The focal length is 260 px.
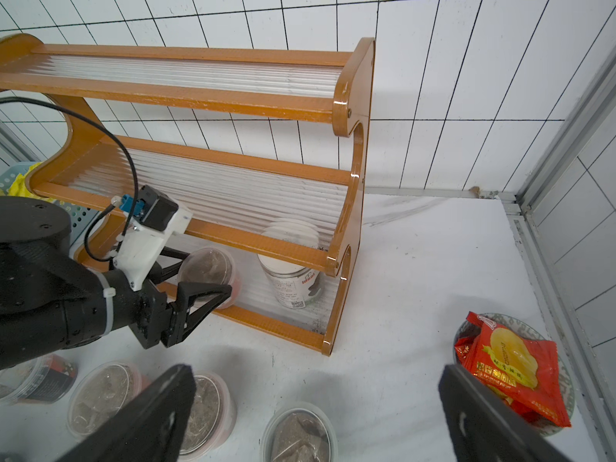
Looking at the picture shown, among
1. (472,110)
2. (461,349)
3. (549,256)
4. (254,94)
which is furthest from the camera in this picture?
(549,256)

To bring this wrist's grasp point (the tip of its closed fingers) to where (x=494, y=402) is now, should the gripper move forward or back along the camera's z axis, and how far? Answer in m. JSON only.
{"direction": "back", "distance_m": 0.022}

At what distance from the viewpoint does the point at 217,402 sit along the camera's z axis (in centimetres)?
29.5

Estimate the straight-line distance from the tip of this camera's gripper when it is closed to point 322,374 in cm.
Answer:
29.0

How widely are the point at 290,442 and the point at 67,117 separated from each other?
545 mm

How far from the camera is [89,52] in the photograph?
0.337 meters

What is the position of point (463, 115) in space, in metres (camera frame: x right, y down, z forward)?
(0.267, -0.183, 0.431)

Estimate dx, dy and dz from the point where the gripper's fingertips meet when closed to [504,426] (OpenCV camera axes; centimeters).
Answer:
(4.7, -0.4, -3.0)

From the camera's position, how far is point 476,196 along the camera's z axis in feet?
1.726

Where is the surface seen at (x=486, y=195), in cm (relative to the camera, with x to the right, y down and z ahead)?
(37.5, -6.9, 52.7)

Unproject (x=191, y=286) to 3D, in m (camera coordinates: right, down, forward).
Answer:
(-0.131, 0.058, 0.297)

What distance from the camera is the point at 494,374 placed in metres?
0.266

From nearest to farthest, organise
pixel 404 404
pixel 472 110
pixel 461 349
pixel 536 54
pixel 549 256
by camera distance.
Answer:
pixel 461 349 → pixel 404 404 → pixel 536 54 → pixel 472 110 → pixel 549 256

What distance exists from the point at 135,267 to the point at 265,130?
35.4cm

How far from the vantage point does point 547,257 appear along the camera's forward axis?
452 mm

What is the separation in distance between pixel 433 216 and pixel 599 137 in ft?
0.833

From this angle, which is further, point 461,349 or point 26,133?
point 26,133

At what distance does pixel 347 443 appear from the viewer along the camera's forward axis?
30.5cm

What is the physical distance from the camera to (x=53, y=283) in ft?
0.682

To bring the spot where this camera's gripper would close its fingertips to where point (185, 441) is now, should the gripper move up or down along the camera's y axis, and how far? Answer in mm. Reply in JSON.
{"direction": "down", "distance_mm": 156}

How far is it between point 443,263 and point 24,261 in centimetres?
49.5

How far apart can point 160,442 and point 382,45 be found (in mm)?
468

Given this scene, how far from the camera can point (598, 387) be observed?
0.345 m

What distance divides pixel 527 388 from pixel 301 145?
48.5 centimetres

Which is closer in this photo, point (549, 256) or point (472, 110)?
point (472, 110)

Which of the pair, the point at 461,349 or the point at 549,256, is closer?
the point at 461,349

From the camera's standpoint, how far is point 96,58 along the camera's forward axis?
0.330 m
